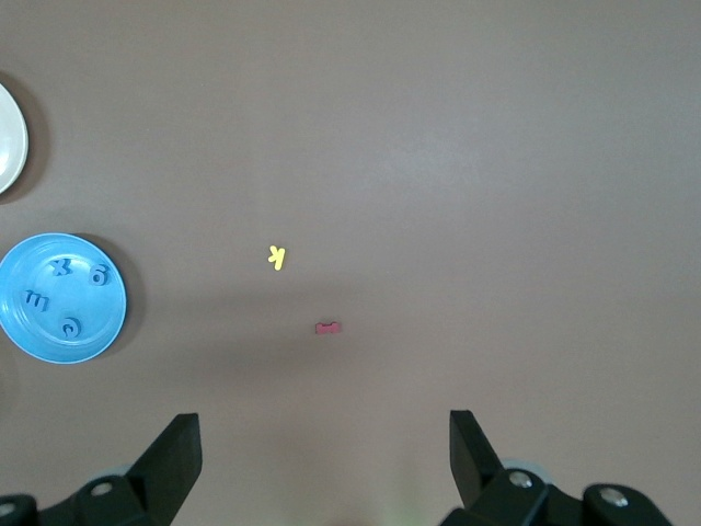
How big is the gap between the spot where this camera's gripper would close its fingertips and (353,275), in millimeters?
481

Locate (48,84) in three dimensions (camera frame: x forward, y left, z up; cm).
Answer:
(61.4, 44.5, 26.3)

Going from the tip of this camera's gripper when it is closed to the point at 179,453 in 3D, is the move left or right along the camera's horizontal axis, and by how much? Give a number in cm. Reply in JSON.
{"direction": "left", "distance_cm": 4.3}

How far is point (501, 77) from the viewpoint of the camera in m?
0.60

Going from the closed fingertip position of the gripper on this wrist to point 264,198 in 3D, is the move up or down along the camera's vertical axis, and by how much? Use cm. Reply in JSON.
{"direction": "up", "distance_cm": 15.8}

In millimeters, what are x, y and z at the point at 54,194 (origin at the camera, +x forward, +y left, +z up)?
(633, 450, 106)

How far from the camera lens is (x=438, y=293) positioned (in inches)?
25.37

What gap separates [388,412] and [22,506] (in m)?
0.61

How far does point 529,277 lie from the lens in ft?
2.10

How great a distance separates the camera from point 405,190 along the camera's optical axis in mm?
626

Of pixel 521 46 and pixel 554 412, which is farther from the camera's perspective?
pixel 554 412

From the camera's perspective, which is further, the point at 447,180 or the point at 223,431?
the point at 223,431

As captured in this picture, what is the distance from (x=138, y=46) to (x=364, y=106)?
1.106 ft

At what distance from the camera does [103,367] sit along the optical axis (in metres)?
0.67

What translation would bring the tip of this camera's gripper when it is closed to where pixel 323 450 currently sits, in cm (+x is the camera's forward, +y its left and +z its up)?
(51.3, 3.6, -23.9)

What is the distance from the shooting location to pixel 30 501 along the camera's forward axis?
9.9cm

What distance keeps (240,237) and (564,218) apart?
19.11 inches

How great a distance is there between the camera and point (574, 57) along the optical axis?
60.0 centimetres

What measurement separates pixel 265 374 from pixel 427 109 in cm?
46.9

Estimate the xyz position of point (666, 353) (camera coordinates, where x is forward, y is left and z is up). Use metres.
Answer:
(0.651, -0.487, -0.137)

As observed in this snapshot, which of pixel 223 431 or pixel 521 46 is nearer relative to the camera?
pixel 521 46

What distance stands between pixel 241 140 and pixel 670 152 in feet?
2.06

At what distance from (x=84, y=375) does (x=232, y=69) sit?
52.5 centimetres

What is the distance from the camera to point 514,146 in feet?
2.02

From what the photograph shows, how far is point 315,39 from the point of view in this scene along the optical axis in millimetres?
602
